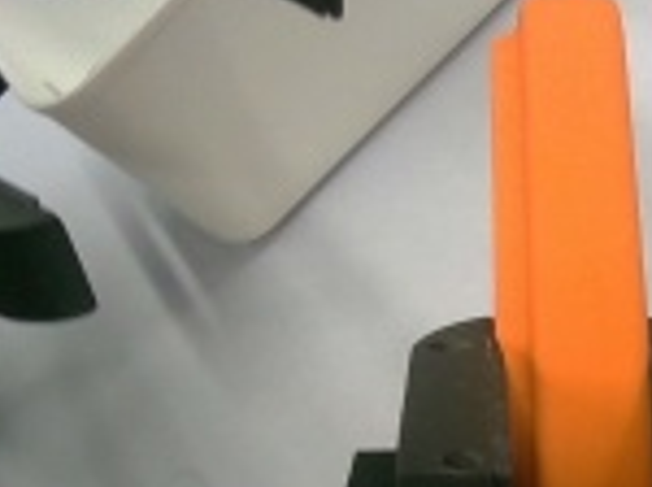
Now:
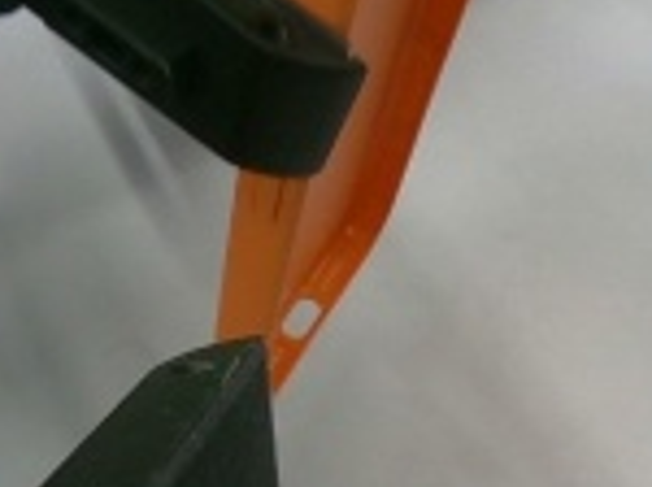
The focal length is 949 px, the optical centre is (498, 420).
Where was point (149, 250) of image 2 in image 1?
[192, 376]
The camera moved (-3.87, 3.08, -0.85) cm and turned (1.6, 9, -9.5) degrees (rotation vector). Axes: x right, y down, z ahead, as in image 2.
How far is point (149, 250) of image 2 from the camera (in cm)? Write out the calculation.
Same point in image 1: (192, 376)
Lens distortion: small
With the camera's turn undone = (192, 376) rotated by (-1.6, -9, 9.5) degrees = (29, 334)
Disparity in x = 29 - 149 = -120 px
Pixels from centre = 29 - 498 = -469 px
Depth = (focal length * move right - pixels from centre * move ahead) / disparity = (949 * (-3.87) - (-469) * (-0.85)) / (-120) = (-3672.63 - 398.65) / (-120) = -4071.28 / (-120) = 33.9 cm
